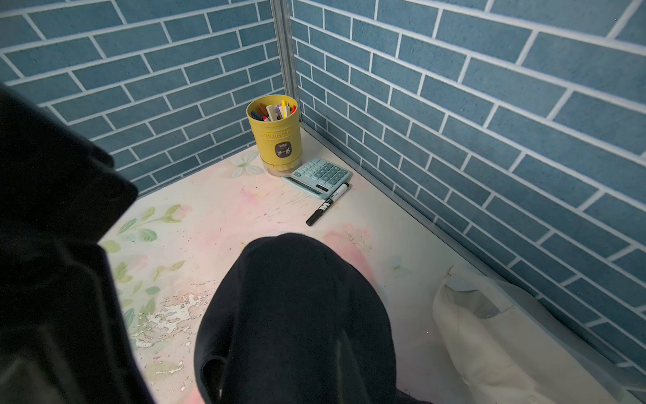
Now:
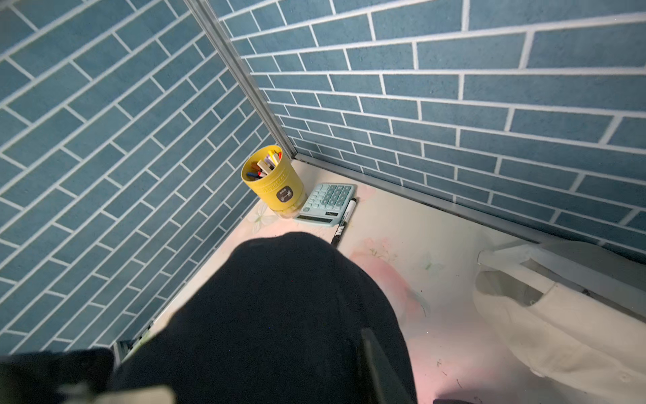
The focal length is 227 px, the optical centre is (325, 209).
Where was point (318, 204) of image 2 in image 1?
[311, 174]
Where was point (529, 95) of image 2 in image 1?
[543, 146]
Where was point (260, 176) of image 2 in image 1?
[264, 120]
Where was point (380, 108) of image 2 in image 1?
[408, 107]
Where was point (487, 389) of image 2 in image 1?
[417, 384]
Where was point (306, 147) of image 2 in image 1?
[313, 119]
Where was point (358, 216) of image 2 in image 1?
[345, 201]
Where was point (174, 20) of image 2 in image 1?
out of view
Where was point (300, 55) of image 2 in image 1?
[354, 20]
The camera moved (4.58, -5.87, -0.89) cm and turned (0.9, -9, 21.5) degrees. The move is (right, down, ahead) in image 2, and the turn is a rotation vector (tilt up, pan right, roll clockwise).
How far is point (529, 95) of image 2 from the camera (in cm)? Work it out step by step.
Match in image 1: (543, 146)
Lens distortion: small, but non-square pixels can throw off triangulation
Estimated depth: about 27.0 cm
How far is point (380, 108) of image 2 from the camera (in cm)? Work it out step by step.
Match in image 1: (408, 107)
Lens distortion: small, but non-square pixels can throw off triangulation
Estimated depth: about 43.0 cm
